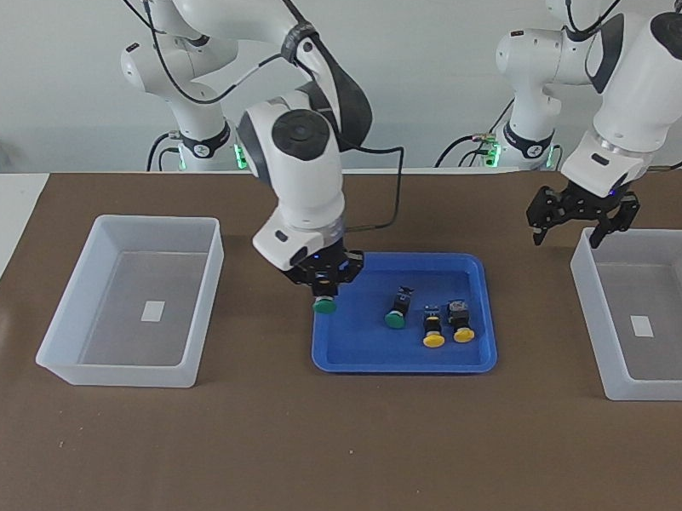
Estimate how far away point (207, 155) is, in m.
1.291
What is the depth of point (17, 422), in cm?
87.8
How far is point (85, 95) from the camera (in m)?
1.757
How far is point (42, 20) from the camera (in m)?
1.547
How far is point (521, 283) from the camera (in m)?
1.069
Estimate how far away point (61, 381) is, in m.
0.916
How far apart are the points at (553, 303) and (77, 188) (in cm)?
107.9
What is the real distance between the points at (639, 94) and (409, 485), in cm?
63.7
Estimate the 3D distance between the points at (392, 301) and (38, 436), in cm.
64.8
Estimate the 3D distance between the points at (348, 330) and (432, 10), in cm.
109.1
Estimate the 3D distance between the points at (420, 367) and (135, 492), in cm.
50.1
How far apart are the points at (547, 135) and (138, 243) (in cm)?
98.8
